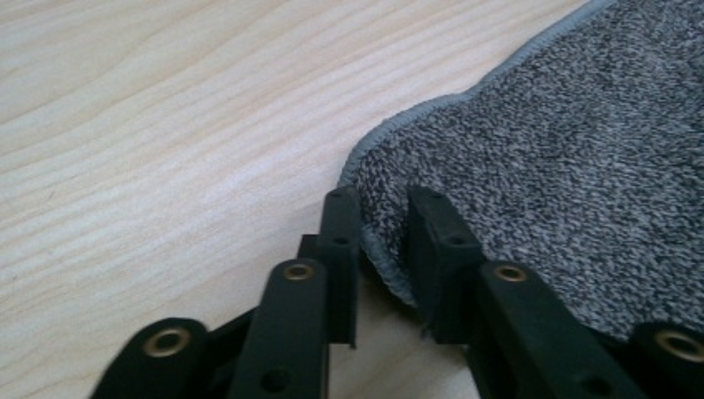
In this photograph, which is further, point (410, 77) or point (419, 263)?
point (410, 77)

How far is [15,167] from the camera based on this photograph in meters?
0.122

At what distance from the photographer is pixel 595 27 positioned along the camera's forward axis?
133 millimetres

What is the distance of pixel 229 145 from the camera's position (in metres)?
0.126

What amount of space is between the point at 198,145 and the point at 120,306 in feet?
0.185

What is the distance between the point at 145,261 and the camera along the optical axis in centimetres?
11.1

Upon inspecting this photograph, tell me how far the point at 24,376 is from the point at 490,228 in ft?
0.442

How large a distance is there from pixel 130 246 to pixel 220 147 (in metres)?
0.043

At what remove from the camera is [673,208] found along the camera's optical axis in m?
0.098

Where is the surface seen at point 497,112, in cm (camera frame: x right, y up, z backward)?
(4.6, 2.8, -11.4)

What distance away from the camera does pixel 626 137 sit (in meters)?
0.108

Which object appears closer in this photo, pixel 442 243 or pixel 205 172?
pixel 442 243

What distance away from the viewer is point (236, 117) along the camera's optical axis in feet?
0.427

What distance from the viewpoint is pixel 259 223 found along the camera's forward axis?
11.6 centimetres

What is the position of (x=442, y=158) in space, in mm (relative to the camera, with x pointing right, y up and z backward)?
(26, 12, -104)

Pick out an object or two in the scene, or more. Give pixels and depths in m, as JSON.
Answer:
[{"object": "cloth", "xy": [532, 165], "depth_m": 0.103}]

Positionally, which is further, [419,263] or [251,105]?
[251,105]

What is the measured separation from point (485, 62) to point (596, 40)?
0.039m
